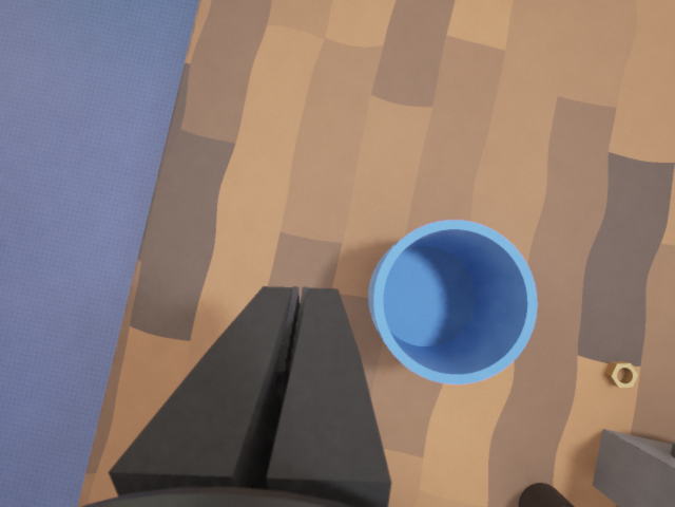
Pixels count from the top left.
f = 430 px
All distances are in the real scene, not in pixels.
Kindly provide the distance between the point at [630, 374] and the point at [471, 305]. ~9.6 cm
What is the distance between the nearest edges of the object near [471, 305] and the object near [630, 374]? ~7.9 cm
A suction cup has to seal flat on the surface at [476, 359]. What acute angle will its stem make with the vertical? ~89°
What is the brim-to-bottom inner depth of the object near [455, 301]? ~6.1 cm
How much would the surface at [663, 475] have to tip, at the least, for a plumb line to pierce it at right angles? ~90°
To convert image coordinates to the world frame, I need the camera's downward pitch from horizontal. ~86°
